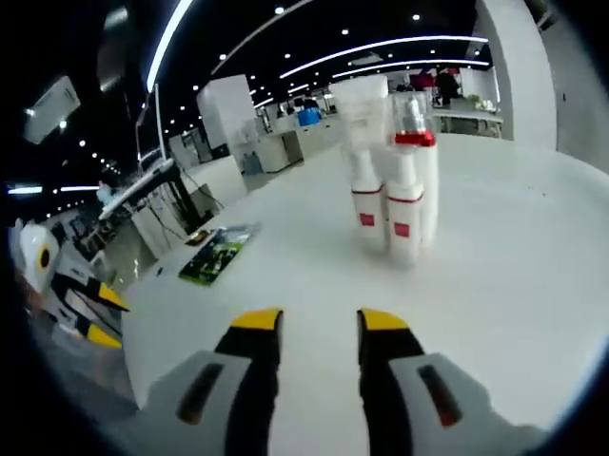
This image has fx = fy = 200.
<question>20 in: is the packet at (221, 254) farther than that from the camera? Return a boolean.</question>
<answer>false</answer>
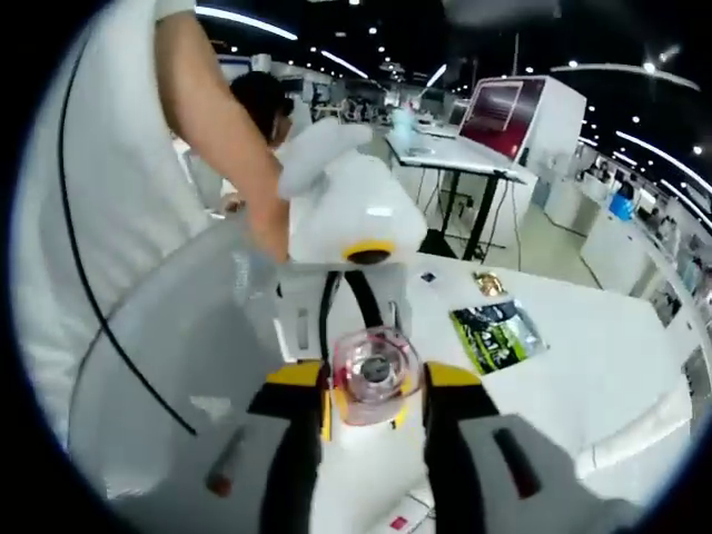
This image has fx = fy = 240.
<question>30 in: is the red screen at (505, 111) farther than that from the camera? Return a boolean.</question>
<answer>false</answer>
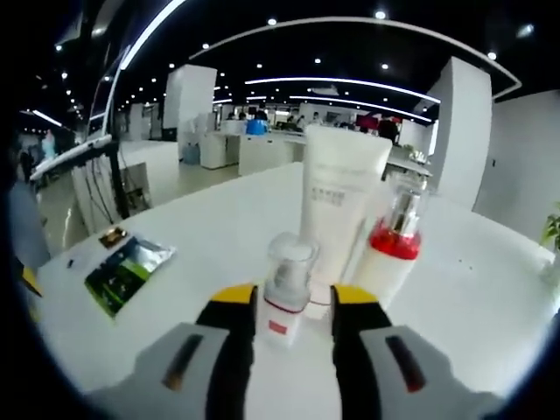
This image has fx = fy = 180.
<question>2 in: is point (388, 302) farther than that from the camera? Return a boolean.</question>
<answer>true</answer>
